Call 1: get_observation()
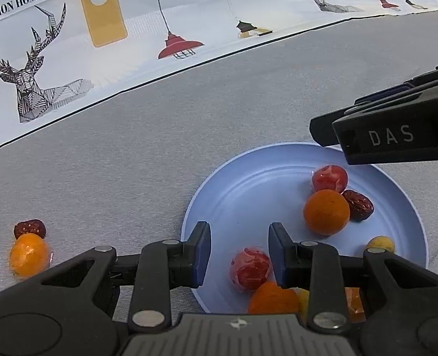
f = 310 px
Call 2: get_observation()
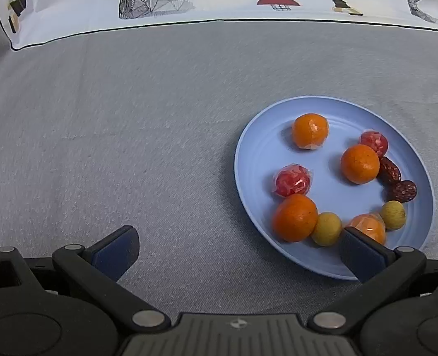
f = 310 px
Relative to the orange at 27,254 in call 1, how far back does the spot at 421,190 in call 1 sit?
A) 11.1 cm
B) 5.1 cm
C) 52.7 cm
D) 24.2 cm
B)
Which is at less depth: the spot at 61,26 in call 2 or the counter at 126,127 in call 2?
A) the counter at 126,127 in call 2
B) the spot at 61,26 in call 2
A)
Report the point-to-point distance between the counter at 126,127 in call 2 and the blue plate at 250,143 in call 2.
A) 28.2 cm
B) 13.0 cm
B)
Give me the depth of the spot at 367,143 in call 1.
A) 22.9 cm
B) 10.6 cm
B)
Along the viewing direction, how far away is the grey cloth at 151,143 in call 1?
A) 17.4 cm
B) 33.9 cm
B)
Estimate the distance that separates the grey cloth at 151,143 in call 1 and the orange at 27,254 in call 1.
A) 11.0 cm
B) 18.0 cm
B)
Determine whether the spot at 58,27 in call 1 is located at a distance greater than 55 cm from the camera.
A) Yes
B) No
B)
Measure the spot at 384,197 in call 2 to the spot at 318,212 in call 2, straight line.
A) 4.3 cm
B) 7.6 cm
B)
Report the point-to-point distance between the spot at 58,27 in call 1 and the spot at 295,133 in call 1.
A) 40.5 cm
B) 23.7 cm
A)
